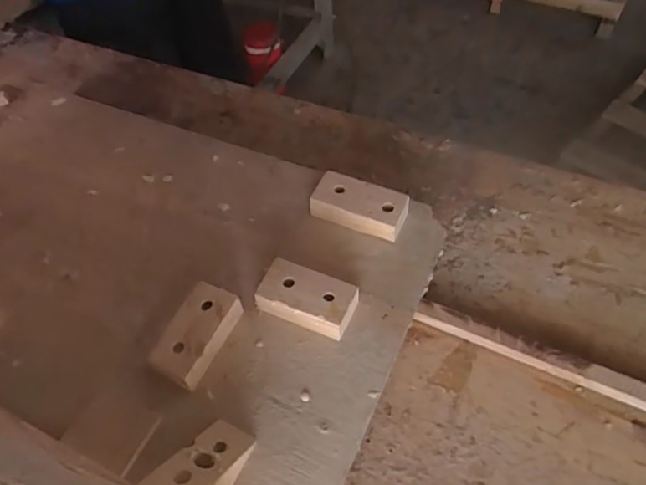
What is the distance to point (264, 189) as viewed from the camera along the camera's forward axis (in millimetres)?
499

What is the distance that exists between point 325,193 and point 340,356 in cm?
15.2

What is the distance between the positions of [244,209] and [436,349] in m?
0.219

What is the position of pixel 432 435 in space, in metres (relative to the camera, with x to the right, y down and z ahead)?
(0.085, 0.149, 0.391)

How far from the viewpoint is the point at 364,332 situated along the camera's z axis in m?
0.405

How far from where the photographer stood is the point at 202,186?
50.7 cm

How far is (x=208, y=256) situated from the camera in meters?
0.457

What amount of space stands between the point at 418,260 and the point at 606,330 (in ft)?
0.563

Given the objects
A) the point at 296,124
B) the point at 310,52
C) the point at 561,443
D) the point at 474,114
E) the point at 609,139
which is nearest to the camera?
the point at 561,443

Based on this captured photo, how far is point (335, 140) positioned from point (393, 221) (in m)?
0.186

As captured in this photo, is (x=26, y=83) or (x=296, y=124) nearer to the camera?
(x=296, y=124)

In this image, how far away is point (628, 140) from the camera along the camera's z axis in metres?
1.677

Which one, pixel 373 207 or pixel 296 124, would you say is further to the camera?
pixel 296 124

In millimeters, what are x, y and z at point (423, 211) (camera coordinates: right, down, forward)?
(94, -29, 472)

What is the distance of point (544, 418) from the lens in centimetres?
39.6

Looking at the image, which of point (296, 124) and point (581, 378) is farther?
point (296, 124)

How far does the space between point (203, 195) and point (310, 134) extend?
0.536 feet

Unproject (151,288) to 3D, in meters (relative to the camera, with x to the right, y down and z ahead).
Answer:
(-0.148, 0.040, 0.434)

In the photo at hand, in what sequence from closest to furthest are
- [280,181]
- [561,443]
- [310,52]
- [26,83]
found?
1. [561,443]
2. [280,181]
3. [26,83]
4. [310,52]

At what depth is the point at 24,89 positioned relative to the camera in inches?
26.89

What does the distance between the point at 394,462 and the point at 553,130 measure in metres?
1.754

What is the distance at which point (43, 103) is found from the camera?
0.599 m

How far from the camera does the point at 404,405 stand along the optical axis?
0.405 m
